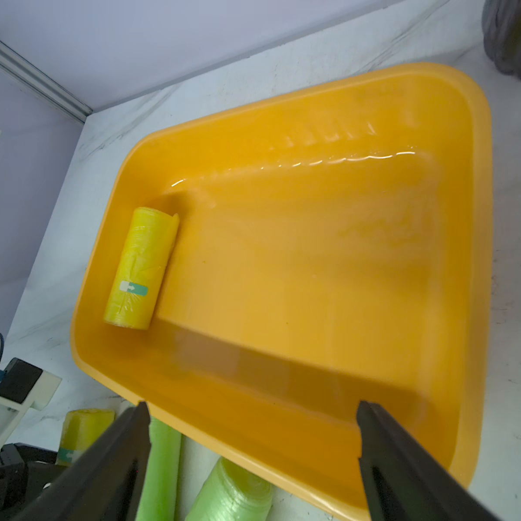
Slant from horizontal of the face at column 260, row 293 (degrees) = 0
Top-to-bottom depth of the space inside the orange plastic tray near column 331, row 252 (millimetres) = 67
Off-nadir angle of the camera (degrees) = 35
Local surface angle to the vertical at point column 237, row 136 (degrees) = 9
